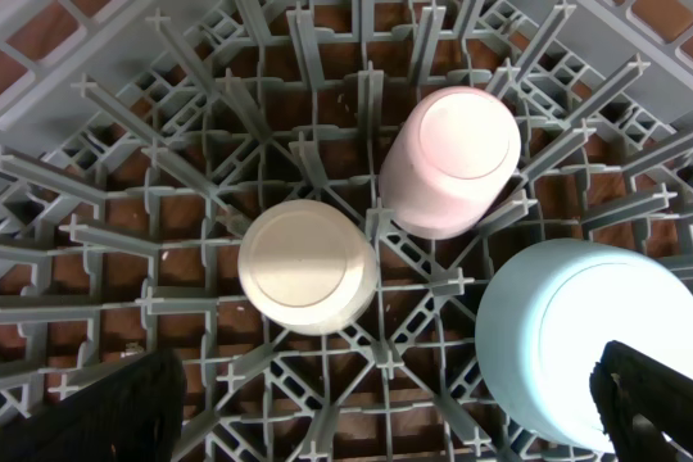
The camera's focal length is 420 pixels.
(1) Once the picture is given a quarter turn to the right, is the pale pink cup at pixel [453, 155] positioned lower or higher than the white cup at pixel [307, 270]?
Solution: lower
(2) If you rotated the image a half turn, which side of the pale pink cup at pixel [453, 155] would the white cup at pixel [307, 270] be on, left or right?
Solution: right
